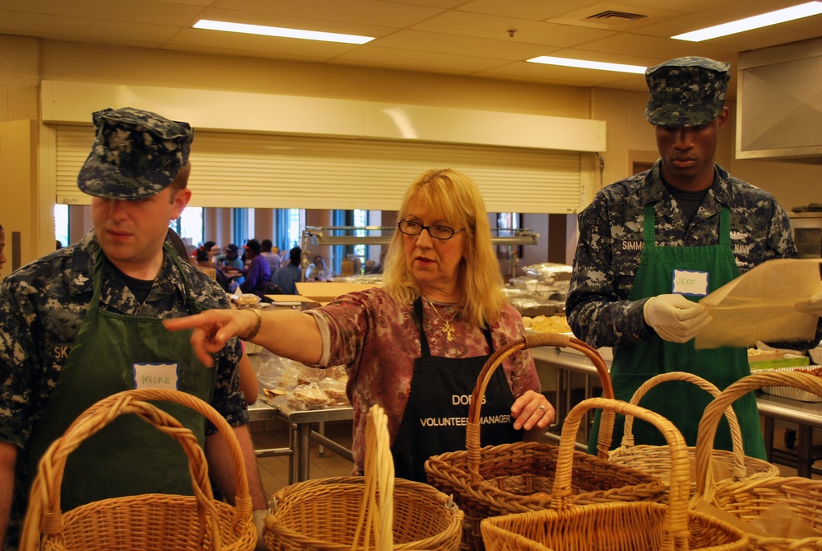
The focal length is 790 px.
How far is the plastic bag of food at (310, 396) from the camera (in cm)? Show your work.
Endpoints: (286, 400), (328, 396)
True span ≈ 16.1 cm
Apparent span = √((328 - 286)² + (400 - 396)²) = 42 px
Distance from the camera = focal length × true span / apparent span = 790 × 16.1 / 42 = 302.8 cm
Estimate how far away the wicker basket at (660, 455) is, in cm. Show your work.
Endpoints: (630, 403), (778, 470)
True span ≈ 37.6 cm
Apparent span = √((778 - 630)² + (470 - 403)²) = 162 px
Distance from the camera = focal length × true span / apparent span = 790 × 37.6 / 162 = 183.4 cm
